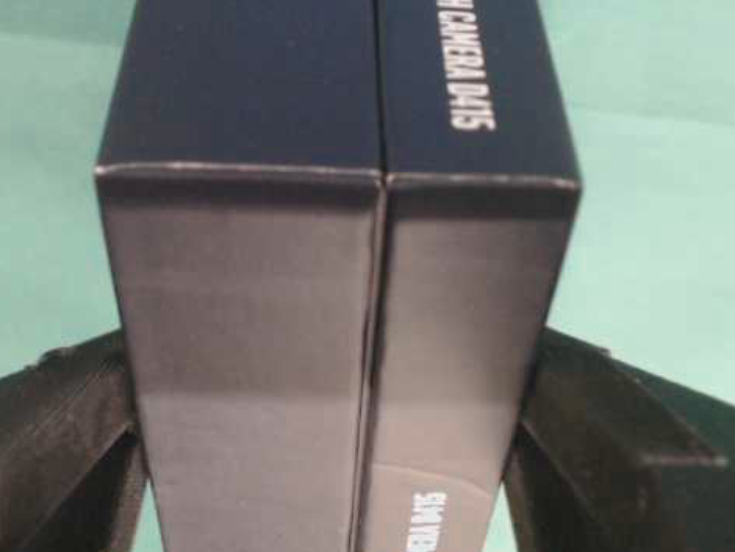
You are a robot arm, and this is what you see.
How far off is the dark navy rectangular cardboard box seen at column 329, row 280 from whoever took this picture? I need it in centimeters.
About 10.2 cm.

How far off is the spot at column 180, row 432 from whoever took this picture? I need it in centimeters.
About 12.1 cm.

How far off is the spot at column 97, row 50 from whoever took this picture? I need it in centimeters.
About 24.8 cm.

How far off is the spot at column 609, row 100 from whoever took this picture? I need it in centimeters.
About 26.1 cm.

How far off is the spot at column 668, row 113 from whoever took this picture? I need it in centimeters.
About 26.3 cm.

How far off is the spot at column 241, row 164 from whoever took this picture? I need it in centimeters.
About 9.3 cm.

